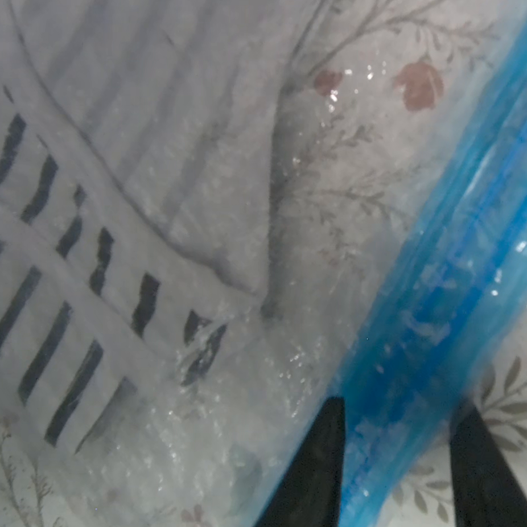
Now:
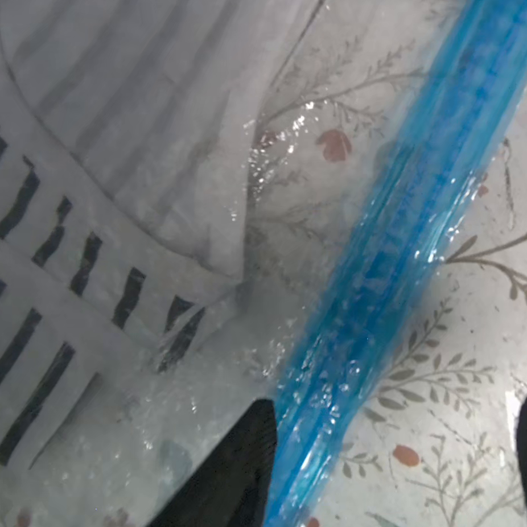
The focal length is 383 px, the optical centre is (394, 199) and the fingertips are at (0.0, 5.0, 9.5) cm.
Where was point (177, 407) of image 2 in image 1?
[202, 426]
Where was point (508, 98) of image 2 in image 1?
out of view
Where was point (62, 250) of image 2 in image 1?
[81, 243]
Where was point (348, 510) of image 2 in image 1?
out of view
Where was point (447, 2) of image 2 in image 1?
out of view
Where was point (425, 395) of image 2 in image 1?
out of view
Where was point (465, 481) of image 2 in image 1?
out of view
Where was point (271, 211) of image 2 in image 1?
[337, 182]
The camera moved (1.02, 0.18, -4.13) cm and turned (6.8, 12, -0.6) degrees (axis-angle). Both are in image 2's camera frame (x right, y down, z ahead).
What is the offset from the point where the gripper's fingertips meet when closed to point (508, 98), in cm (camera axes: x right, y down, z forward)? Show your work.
In image 1: out of view, so can't triangulate
Depth by eye: about 12.9 cm
Right of the camera: about 3.9 cm
Down from the camera: about -3.2 cm
Offset = (right, down, depth) - fingertips = (3.9, -3.2, 12.9) - (0.0, 5.0, 9.5) = (3.9, -8.2, 3.4) cm
Is that point where the fingertips would close? no
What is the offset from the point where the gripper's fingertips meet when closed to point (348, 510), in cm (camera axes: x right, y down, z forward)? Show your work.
In image 1: out of view, so can't triangulate
Depth by eye: about 13.7 cm
Right of the camera: about -1.7 cm
Down from the camera: about 10.4 cm
Offset = (right, down, depth) - fingertips = (-1.7, 10.4, 13.7) - (0.0, 5.0, 9.5) = (-1.7, 5.4, 4.2) cm
Is that point where the fingertips would close? no
